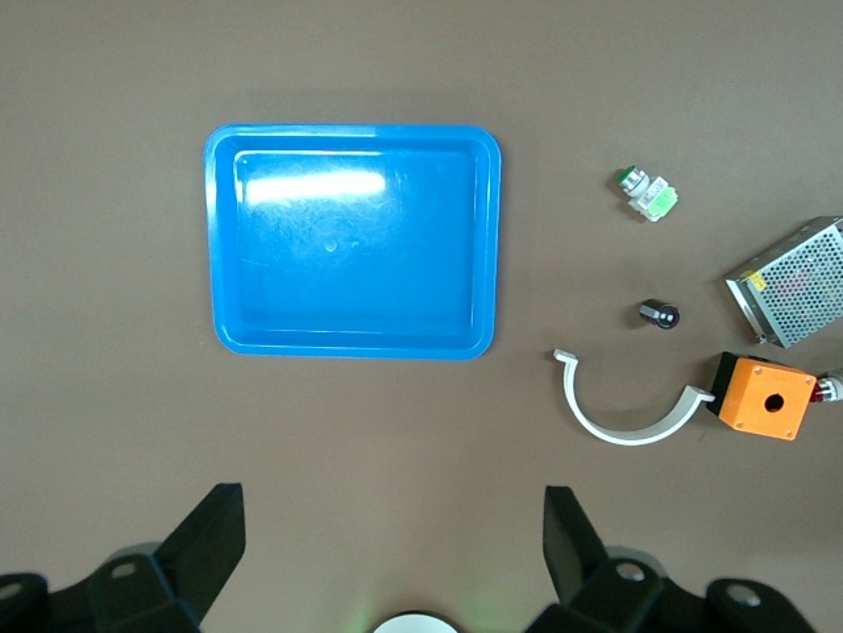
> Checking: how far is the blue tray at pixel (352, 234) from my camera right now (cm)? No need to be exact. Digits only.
61
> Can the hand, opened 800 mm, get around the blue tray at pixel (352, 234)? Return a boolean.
True
